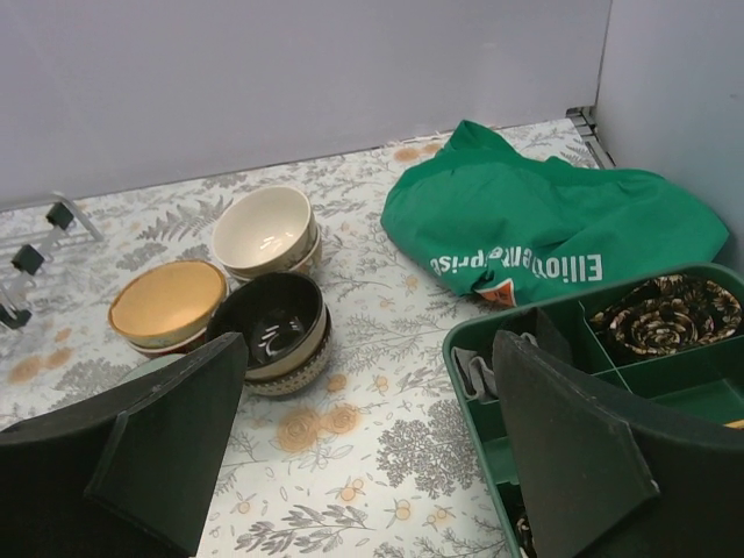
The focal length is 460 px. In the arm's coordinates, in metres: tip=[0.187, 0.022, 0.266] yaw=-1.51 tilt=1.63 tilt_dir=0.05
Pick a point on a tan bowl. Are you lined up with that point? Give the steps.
Tan bowl: at (169, 302)
Spot straight below the gripper: (438, 549)
Offset right in the image ≈ -0.259 m
Offset up in the image ≈ 0.227 m
Image right, in the arm's axes = (cos(yaw), sin(yaw)) = (cos(-1.51), sin(-1.51)) = (0.061, -0.998)
Image up, in the arm's axes = (-sin(yaw), cos(yaw)) = (0.998, 0.061)
Move = offset right × image right + offset up × image up = -0.259 × (0.061, -0.998) + 0.227 × (0.998, 0.061) = (0.211, 0.272) m
New position = tip + move = (0.187, 0.022) + (0.211, 0.272) = (0.398, 0.294) m
Distance to move = √(0.211² + 0.272²) = 0.344 m
Lined up (within 0.02 m)? 0.344 ≥ 0.02, so no
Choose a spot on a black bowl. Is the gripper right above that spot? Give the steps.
Black bowl: at (277, 308)
Spot straight below the gripper: (438, 549)
Offset right in the image ≈ -0.137 m
Offset up in the image ≈ 0.206 m
Image right, in the arm's axes = (cos(yaw), sin(yaw)) = (cos(-1.51), sin(-1.51)) = (0.061, -0.998)
Image up, in the arm's axes = (-sin(yaw), cos(yaw)) = (0.998, 0.061)
Move = offset right × image right + offset up × image up = -0.137 × (0.061, -0.998) + 0.206 × (0.998, 0.061) = (0.197, 0.149) m
New position = tip + move = (0.187, 0.022) + (0.197, 0.149) = (0.384, 0.171) m
Distance to move = √(0.197² + 0.149²) = 0.247 m
Lined up (within 0.02 m)? 0.247 ≥ 0.02, so no
